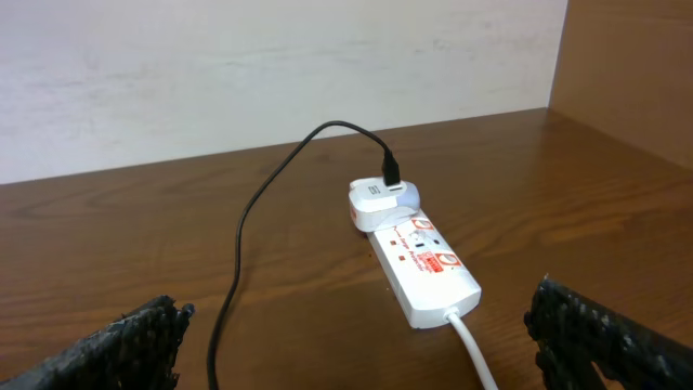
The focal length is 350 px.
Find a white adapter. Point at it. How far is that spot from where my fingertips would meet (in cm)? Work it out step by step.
Where the fingertips would meet: at (342, 322), depth ≈ 9.5 cm
White adapter: at (383, 205), depth ≈ 34.1 cm
Ahead = object depth − fingertip depth = 34.1 − 9.5 = 24.6 cm
Right of the fingertips ≈ 4.0 cm
Down from the fingertips ≈ -2.3 cm
Distance = √(ahead² + right² + down²) = √(24.6² + 4.0² + (-2.3)²) = 25.0 cm
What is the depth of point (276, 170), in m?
0.493
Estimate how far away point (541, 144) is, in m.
0.547
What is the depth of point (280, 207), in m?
0.442
